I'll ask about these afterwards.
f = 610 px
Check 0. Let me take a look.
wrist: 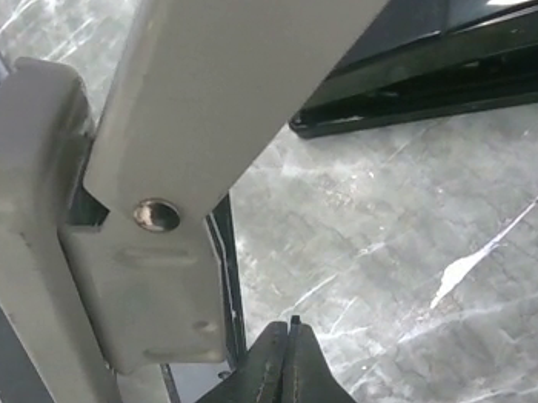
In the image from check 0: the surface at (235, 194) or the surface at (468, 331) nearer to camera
the surface at (468, 331)

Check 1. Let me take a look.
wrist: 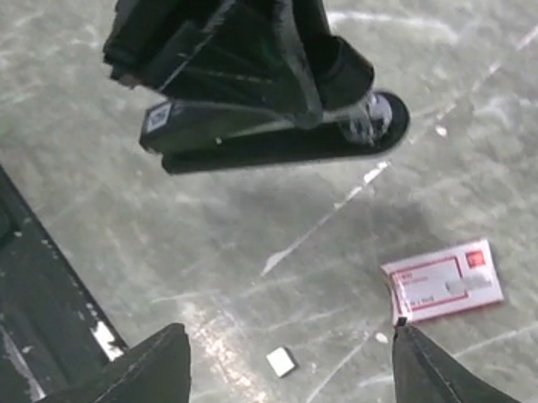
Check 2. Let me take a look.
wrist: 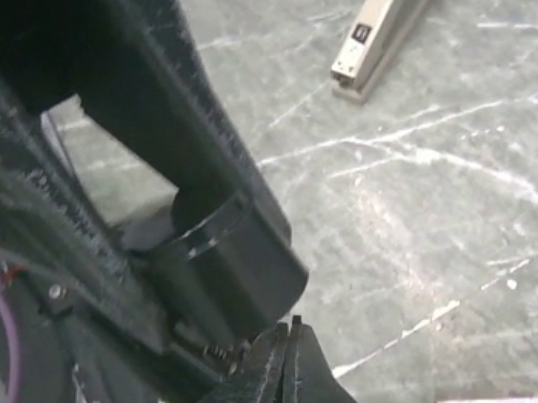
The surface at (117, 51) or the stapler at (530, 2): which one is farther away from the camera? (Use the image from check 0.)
the surface at (117, 51)

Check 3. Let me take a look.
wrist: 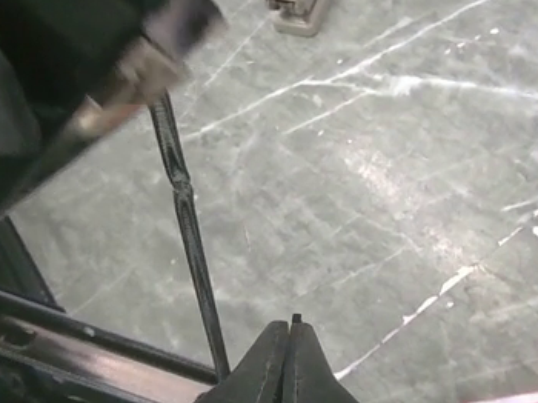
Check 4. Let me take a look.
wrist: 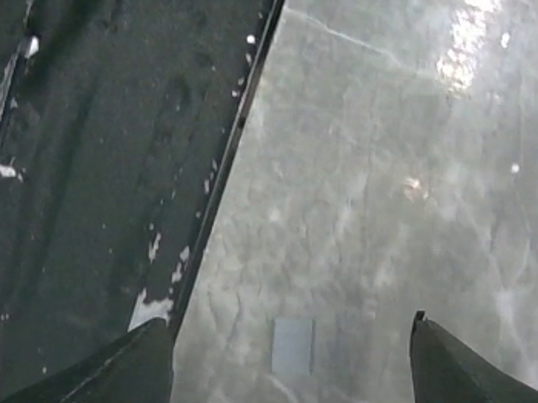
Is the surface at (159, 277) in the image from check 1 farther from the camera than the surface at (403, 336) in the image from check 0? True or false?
true

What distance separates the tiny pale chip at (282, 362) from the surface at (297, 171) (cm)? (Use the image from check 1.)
around 13.0 cm

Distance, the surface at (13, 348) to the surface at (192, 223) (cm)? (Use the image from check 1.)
around 15.6 cm

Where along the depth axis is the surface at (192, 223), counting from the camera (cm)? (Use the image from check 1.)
around 42.9 cm

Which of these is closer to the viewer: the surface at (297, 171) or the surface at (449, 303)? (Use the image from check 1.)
the surface at (449, 303)

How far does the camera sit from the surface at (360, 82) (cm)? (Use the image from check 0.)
around 20.8 cm

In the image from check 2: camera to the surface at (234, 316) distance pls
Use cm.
around 12.0 cm

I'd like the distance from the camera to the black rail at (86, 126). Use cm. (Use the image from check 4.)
around 17.9 cm

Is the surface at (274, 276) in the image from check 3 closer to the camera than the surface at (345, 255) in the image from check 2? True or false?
true

